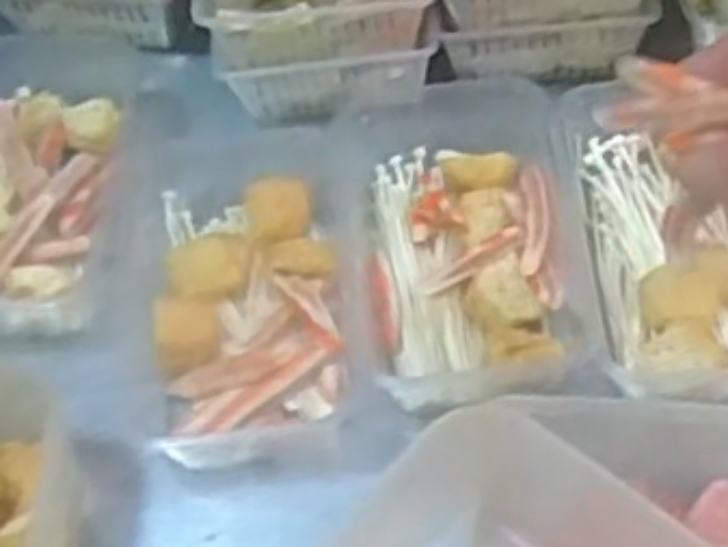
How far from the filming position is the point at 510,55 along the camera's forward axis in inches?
25.79

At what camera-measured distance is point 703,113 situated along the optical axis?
414mm

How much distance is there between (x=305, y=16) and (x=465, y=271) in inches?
5.62

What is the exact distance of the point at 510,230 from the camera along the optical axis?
1.956ft

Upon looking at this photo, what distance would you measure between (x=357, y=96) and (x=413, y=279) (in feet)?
0.35

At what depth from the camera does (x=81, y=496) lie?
0.58 meters

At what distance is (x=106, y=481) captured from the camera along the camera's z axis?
23.01 inches

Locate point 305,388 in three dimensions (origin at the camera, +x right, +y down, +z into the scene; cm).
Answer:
(-2.6, 5.1, 58.5)

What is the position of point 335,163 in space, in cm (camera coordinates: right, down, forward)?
(-1.4, -5.4, 63.7)

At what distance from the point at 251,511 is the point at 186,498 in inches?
1.18

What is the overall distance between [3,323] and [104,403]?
0.06 metres

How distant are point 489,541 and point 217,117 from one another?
0.33 m

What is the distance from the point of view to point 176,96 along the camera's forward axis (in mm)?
707

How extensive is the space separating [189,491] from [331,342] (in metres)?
0.09

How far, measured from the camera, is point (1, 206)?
2.116 ft

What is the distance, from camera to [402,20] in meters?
0.62

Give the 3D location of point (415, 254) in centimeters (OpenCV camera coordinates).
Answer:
(2.4, -1.0, 61.4)

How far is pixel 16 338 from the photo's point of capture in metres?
0.62
